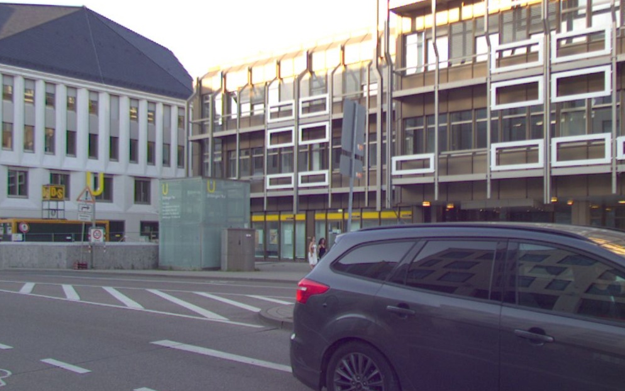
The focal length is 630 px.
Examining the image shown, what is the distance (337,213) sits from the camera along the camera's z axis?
38710mm

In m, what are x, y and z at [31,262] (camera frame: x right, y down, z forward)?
(-13.11, 3.08, 29.74)

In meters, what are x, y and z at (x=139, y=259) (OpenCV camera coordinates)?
(-8.15, 2.94, 29.84)

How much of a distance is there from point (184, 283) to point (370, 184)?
1585 cm

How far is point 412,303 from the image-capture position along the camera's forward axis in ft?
13.6

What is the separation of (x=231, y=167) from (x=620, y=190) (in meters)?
25.5

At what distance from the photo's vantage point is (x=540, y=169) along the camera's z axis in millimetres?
24705

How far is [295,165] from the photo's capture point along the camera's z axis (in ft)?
120

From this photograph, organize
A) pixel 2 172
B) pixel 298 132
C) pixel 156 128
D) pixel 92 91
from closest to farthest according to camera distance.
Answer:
1. pixel 298 132
2. pixel 2 172
3. pixel 92 91
4. pixel 156 128

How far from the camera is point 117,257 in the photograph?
29093 millimetres

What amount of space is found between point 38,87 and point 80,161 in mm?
5858

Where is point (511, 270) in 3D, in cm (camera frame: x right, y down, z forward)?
(123, 45, 381)

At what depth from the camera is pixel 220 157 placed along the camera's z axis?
45.9 m

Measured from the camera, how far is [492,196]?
88.6 ft

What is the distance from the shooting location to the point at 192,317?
10.6 metres

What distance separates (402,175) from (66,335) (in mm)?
21713

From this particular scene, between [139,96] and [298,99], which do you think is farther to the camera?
[139,96]

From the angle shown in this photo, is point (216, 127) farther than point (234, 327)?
Yes

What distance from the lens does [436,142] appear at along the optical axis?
32.5 metres

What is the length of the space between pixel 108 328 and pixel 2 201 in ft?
130

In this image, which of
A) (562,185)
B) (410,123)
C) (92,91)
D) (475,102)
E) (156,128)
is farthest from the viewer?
(156,128)

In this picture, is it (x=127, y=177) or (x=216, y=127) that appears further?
(x=127, y=177)

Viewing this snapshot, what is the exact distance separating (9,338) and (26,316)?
89.6 inches
